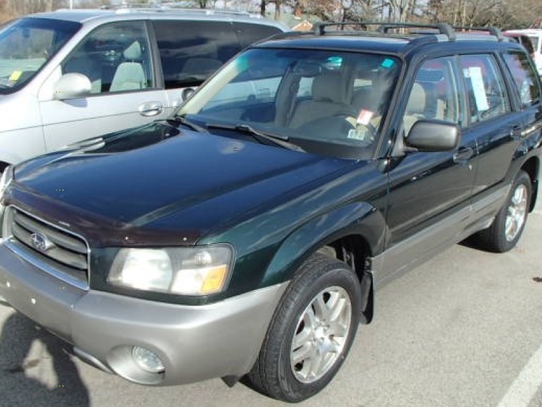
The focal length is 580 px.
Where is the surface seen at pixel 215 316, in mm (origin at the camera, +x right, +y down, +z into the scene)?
(-227, 460, 2332)

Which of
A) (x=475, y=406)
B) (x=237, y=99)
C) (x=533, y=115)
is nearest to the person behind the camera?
(x=475, y=406)

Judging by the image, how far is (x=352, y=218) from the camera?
9.52 feet

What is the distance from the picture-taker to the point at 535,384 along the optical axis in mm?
3181

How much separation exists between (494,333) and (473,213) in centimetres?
91

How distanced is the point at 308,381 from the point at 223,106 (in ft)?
6.32

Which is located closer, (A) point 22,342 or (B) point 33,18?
(A) point 22,342

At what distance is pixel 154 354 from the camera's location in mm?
2346

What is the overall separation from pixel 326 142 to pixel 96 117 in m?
2.34

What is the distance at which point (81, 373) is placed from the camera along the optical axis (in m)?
3.04

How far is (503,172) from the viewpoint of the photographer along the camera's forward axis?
454cm

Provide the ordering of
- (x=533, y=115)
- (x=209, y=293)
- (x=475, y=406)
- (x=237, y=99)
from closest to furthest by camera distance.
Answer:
(x=209, y=293), (x=475, y=406), (x=237, y=99), (x=533, y=115)

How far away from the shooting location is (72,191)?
8.81 feet

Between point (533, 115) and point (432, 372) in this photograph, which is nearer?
point (432, 372)

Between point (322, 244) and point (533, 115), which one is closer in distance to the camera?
point (322, 244)

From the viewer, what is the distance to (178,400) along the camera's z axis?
288cm

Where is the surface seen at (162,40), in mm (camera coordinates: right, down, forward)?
(-988, -1483, 5234)

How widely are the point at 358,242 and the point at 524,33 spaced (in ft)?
69.9

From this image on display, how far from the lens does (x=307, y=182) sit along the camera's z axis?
2.85m

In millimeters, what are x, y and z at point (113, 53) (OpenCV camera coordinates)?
(-1360, -1300, 4978)

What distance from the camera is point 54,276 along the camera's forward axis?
8.39 ft

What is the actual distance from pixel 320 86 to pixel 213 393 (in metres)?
1.94

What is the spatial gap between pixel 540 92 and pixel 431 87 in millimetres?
2149
